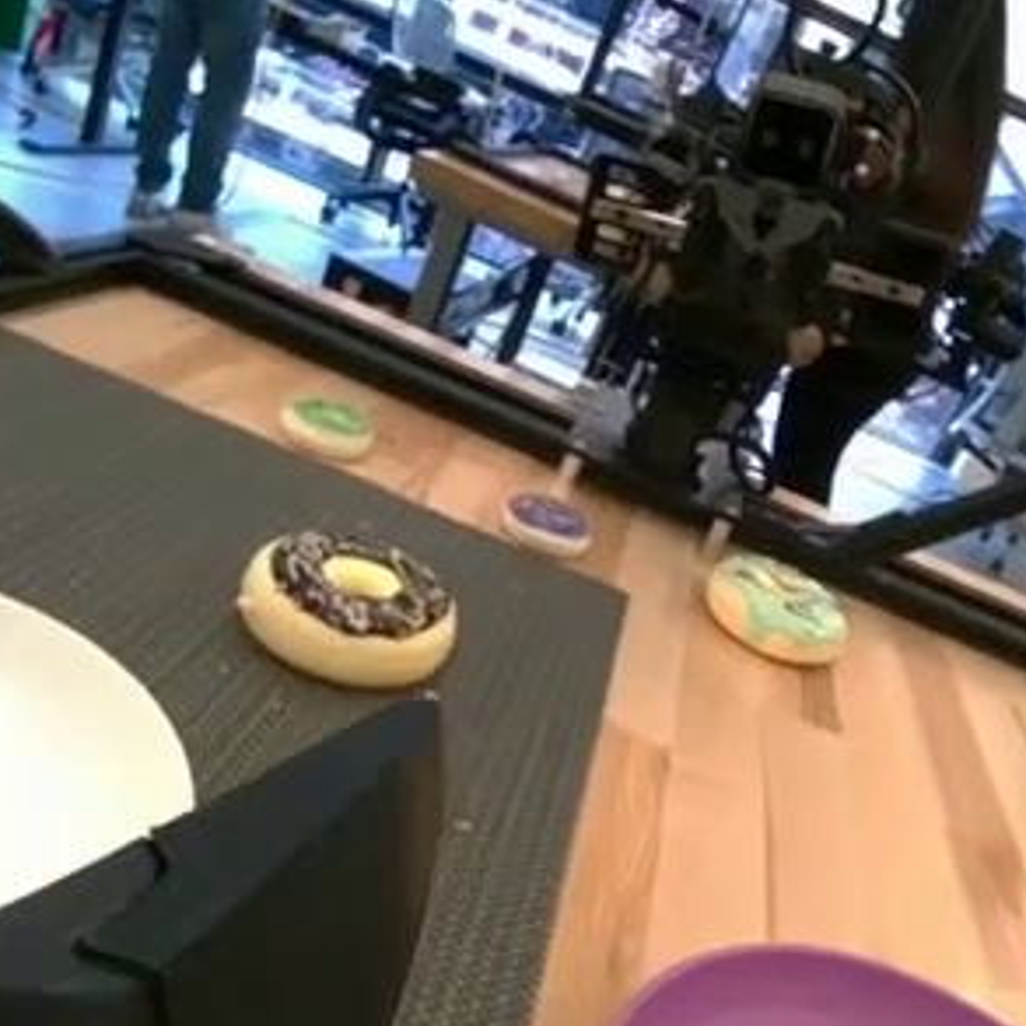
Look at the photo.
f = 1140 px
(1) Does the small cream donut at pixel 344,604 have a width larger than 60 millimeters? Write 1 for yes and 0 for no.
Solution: 1
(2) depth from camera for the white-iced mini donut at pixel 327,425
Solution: The distance from the camera to the white-iced mini donut at pixel 327,425 comes out to 627 millimeters.
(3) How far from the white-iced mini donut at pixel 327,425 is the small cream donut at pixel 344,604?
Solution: Straight-line distance, the small cream donut at pixel 344,604 to the white-iced mini donut at pixel 327,425: 239 millimeters.
